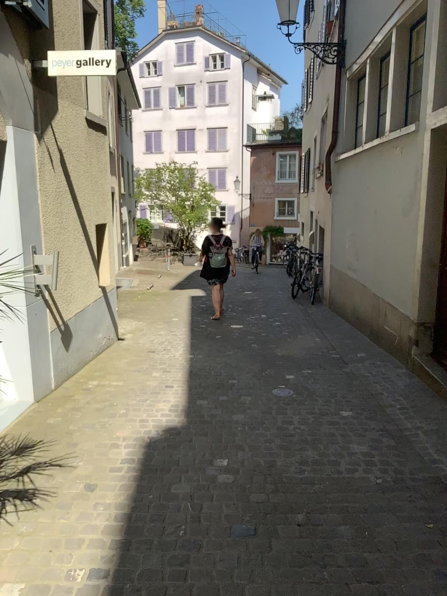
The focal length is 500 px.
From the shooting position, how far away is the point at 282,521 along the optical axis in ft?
8.22

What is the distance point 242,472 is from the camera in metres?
3.00

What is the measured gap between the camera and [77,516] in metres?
2.52

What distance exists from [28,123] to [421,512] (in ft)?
12.1

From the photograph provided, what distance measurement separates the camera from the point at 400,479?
2.93 metres

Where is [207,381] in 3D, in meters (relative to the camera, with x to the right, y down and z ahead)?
(-0.16, 0.81, 4.74)

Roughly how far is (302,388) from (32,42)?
369 cm

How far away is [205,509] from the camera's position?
2596 millimetres

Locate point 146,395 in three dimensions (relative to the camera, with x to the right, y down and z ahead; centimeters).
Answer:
(-67, 86, 432)

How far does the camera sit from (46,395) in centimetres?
430

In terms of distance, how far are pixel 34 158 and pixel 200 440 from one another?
2.51 m

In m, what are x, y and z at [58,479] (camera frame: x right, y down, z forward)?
(-0.96, 1.06, 2.88)

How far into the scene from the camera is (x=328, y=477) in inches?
116

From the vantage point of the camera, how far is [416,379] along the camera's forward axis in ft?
15.3

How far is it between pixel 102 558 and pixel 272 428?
1.71 m

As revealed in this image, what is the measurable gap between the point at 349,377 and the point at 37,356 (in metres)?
2.86

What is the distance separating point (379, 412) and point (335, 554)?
1.85m

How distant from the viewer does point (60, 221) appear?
178 inches
